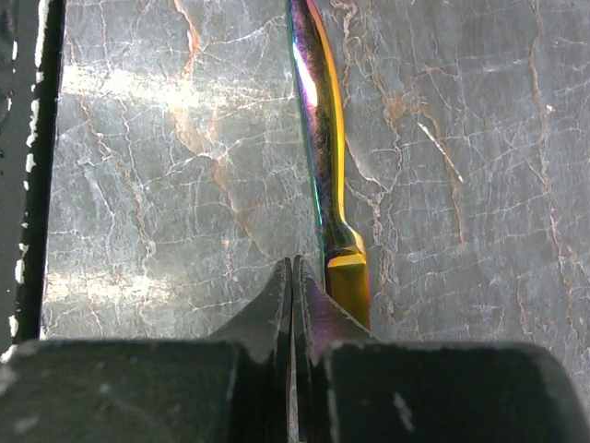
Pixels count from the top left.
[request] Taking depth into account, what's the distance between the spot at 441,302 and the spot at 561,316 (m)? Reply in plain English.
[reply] Estimated: 0.064 m.
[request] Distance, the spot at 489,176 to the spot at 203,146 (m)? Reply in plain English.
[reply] Approximately 0.128 m.
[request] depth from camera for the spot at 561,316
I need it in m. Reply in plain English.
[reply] 0.189 m from the camera.
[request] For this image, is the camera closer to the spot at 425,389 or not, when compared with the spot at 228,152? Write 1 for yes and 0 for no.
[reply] 1
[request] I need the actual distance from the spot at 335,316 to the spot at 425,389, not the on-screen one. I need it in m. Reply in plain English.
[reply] roughly 0.061 m
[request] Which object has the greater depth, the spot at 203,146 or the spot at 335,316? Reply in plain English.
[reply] The spot at 203,146 lies farther out.
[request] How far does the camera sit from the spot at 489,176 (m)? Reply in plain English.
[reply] The spot at 489,176 sits about 0.181 m away.
